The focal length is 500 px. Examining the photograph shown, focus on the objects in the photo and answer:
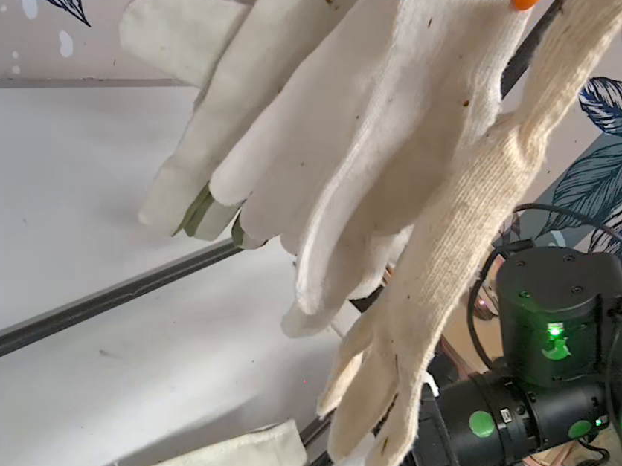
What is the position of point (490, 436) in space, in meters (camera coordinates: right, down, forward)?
(0.109, 0.117, 0.300)

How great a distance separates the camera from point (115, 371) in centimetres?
39.1

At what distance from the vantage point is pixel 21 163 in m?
0.486

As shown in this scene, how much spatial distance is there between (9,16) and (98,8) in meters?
0.100

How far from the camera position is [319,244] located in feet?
0.742

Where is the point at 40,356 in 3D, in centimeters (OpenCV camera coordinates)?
(-20.3, 8.7, 37.1)

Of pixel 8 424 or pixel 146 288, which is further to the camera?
pixel 146 288

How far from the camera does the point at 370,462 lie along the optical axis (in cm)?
20.5

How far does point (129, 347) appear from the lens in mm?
410

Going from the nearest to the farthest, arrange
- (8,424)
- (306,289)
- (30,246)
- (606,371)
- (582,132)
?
(306,289) → (606,371) → (8,424) → (30,246) → (582,132)

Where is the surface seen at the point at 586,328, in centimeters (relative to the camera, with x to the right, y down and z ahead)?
(14.9, 4.9, 27.0)

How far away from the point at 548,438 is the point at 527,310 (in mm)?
87

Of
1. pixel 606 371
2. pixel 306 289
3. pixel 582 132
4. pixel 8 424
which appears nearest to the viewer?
pixel 306 289

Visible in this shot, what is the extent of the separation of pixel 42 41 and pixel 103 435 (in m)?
0.447

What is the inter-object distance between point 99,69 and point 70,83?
5.5cm

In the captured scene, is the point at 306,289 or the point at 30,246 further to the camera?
the point at 30,246

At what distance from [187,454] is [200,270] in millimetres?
195

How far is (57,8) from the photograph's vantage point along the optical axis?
0.582 meters

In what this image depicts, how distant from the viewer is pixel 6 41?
1.849 ft

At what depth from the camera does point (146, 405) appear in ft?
1.262

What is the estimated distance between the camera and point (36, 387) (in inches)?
13.94

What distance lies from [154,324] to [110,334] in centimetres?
3.9
